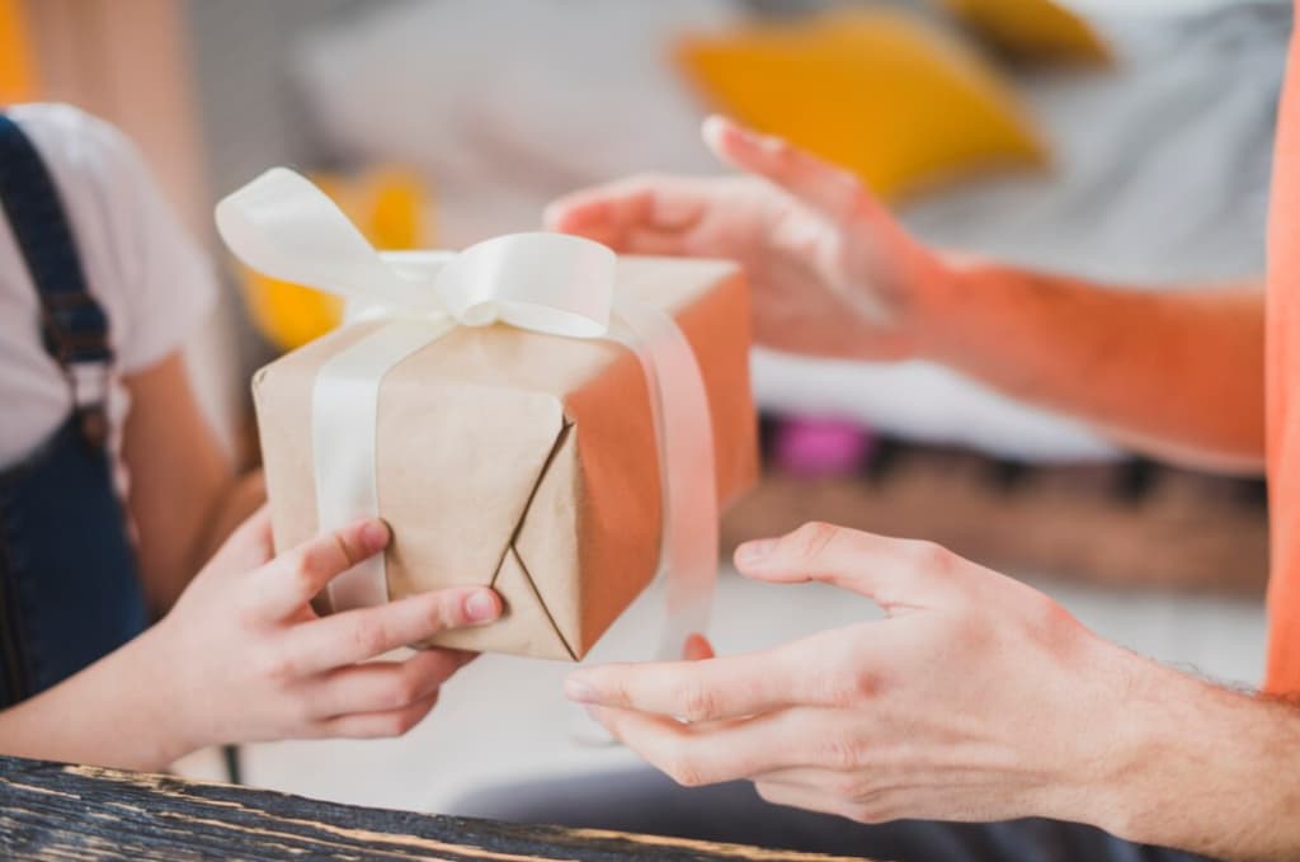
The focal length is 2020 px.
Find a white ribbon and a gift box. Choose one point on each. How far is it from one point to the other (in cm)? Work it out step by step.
White ribbon: at (477, 297), depth ~ 64.6 cm
Gift box: at (524, 455), depth ~ 61.8 cm
Difference across the image ~ 5.3 cm
Depth difference = 64.6 - 61.8 = 2.8 cm
Straight-line distance = sqrt(difference across the image**2 + depth difference**2) = sqrt(5.3**2 + 2.8**2) = 6.0 cm
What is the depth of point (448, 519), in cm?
63.2
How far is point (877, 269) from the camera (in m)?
0.87
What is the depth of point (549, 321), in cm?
65.1
